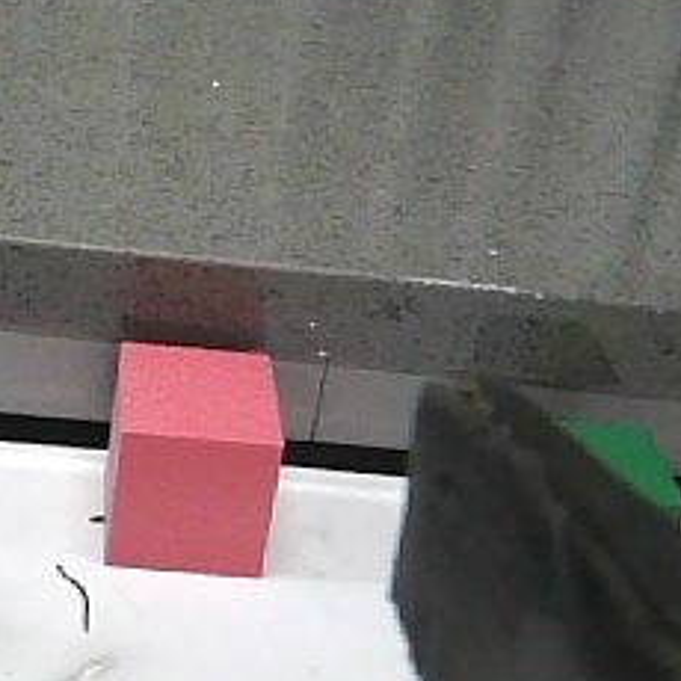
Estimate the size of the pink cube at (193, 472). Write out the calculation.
Real span ~ 8.2 cm
Endpoints: (185, 570), (204, 349)
Span in the image = sqrt((204 - 185)**2 + (570 - 349)**2) = 222 px
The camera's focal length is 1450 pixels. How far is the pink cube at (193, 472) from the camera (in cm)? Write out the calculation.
Distance from the camera = focal length * real span / span in the image = 1450 * 8.2 / 222 = 53.6 cm
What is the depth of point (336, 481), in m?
0.606
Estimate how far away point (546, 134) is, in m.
0.735
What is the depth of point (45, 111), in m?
0.689
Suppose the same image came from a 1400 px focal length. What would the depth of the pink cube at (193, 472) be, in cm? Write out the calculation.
Distance from the camera = focal length * real span / span in the image = 1400 * 8.2 / 222 = 51.7 cm
